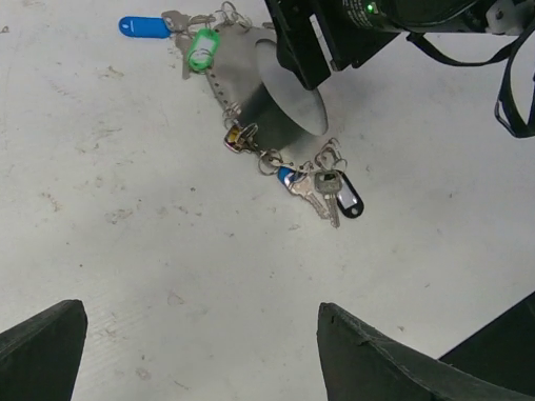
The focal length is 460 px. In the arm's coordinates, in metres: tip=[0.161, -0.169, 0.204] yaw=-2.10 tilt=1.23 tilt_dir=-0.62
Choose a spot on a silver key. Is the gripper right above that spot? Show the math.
Silver key: pixel (328, 181)
Where the gripper would land: (144, 366)
Error right in the picture ≈ 0.155 m
Error up in the picture ≈ 0.167 m
Picture right, in the arm's axes = (cos(yaw), sin(yaw)) = (cos(-2.10), sin(-2.10)) = (-0.505, -0.863)
Picture up, in the arm's axes = (-sin(yaw), cos(yaw)) = (0.863, -0.505)
Move = error right * picture right + error up * picture up = 0.155 * (-0.505, -0.863) + 0.167 * (0.863, -0.505) = (0.066, -0.218) m
Target = tip + move = (0.161, -0.169) + (0.066, -0.218) = (0.227, -0.387) m
Length of the move = sqrt(0.066^2 + (-0.218)^2) = 0.228 m
Lined up (within 0.02 m)? 0.228 >= 0.02, so no
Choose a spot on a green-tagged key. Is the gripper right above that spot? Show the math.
Green-tagged key: pixel (206, 41)
Where the gripper would land: (144, 366)
Error right in the picture ≈ 0.038 m
Error up in the picture ≈ 0.293 m
Picture right, in the arm's axes = (cos(yaw), sin(yaw)) = (cos(-2.10), sin(-2.10)) = (-0.505, -0.863)
Picture up, in the arm's axes = (-sin(yaw), cos(yaw)) = (0.863, -0.505)
Move = error right * picture right + error up * picture up = 0.038 * (-0.505, -0.863) + 0.293 * (0.863, -0.505) = (0.234, -0.181) m
Target = tip + move = (0.161, -0.169) + (0.234, -0.181) = (0.395, -0.350) m
Length of the move = sqrt(0.234^2 + (-0.181)^2) = 0.296 m
Lined up (within 0.02 m)? 0.296 >= 0.02, so no
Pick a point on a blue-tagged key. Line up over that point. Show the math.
Blue-tagged key: pixel (138, 26)
Where the gripper would land: (144, 366)
Error right in the picture ≈ -0.024 m
Error up in the picture ≈ 0.300 m
Picture right, in the arm's axes = (cos(yaw), sin(yaw)) = (cos(-2.10), sin(-2.10)) = (-0.505, -0.863)
Picture up, in the arm's axes = (-sin(yaw), cos(yaw)) = (0.863, -0.505)
Move = error right * picture right + error up * picture up = -0.024 * (-0.505, -0.863) + 0.300 * (0.863, -0.505) = (0.271, -0.131) m
Target = tip + move = (0.161, -0.169) + (0.271, -0.131) = (0.432, -0.300) m
Length of the move = sqrt(0.271^2 + (-0.131)^2) = 0.301 m
Lined up already (within 0.02 m)? 0.301 >= 0.02, so no
